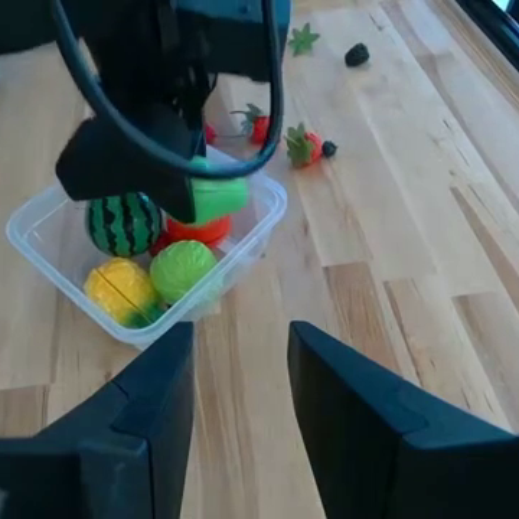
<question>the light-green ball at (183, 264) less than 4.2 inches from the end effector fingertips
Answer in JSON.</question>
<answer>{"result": false}</answer>
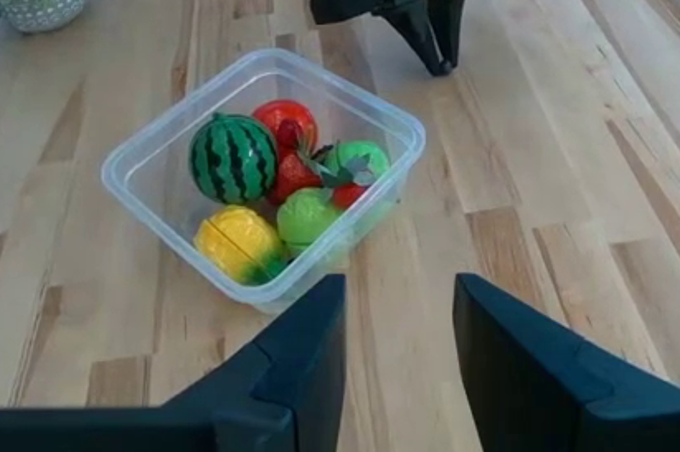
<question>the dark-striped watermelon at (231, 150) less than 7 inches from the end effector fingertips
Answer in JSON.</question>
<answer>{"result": false}</answer>
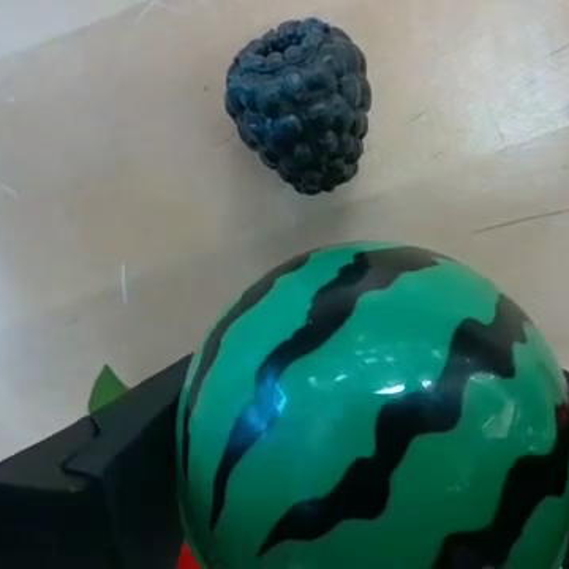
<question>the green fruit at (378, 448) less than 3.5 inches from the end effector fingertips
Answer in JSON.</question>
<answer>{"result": true}</answer>
